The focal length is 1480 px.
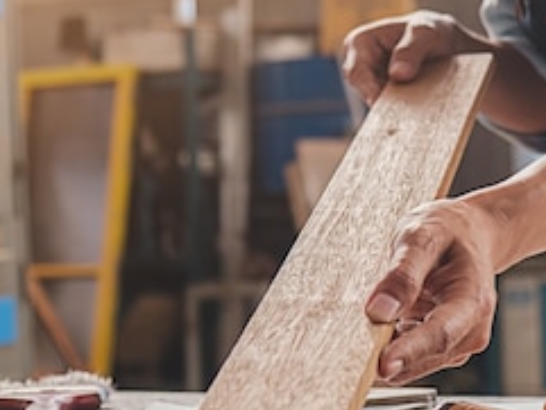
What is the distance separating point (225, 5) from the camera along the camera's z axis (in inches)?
318

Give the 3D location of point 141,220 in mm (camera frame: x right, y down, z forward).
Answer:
(-645, 77, 7326)

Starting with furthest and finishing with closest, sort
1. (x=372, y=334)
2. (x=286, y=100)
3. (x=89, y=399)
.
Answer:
(x=286, y=100) > (x=89, y=399) > (x=372, y=334)

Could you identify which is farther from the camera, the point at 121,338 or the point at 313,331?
the point at 121,338

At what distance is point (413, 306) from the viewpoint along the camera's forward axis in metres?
1.10

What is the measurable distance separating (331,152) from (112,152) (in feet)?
4.17

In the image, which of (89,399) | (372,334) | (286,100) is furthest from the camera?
(286,100)

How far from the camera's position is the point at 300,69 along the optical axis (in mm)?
7097

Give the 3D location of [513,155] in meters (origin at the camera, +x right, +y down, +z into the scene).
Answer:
(1.11, -0.23, 6.80)

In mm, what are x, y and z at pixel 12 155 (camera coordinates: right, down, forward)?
(-1007, -194, 5773)

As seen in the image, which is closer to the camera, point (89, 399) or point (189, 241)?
point (89, 399)

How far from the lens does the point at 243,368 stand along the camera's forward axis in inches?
42.6

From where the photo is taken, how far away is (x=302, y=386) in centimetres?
103

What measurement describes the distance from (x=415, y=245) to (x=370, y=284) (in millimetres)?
101

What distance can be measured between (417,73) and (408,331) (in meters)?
0.60

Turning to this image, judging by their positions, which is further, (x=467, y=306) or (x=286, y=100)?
(x=286, y=100)

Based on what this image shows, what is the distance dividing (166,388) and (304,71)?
5.38 feet

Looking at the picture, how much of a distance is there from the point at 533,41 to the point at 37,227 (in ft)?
20.0

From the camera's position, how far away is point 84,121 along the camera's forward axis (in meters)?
7.46

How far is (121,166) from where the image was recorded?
729cm

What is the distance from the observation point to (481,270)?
3.60 feet

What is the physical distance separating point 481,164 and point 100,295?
1.97 m

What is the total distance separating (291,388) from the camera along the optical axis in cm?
103
